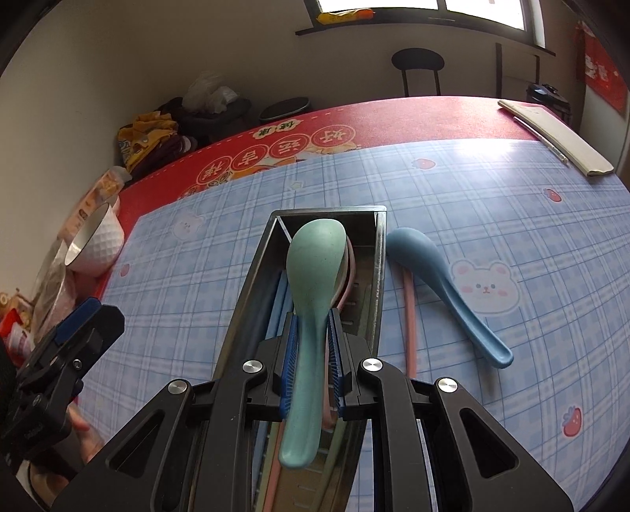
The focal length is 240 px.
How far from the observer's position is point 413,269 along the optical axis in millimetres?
176

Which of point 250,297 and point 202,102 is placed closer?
point 250,297

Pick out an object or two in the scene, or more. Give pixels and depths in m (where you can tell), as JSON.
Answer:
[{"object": "blue spoon", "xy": [445, 283], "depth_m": 0.158}, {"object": "long metal utensil tray", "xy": [252, 291], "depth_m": 0.168}, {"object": "pen", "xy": [542, 140]}, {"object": "pink chopstick", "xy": [409, 319], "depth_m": 0.161}, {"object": "green spoon", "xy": [315, 268], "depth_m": 0.129}]

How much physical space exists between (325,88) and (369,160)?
94.9cm

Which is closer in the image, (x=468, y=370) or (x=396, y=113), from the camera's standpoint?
(x=468, y=370)

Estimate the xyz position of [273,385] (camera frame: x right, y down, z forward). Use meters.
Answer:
(-0.012, 0.041, 0.073)

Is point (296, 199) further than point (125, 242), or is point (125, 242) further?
point (125, 242)

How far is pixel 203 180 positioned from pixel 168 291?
22.7 centimetres

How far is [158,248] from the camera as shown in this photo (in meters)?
0.306

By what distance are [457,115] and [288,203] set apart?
343 mm

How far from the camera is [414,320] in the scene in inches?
6.30

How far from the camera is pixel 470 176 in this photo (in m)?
0.225

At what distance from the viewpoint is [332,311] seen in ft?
0.387

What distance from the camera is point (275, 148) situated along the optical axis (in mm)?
373

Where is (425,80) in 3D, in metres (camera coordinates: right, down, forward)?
(0.547, -0.868, 0.823)

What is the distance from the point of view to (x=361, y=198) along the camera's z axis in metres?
0.247

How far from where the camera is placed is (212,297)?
22.5cm

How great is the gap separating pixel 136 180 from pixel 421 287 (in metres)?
0.828
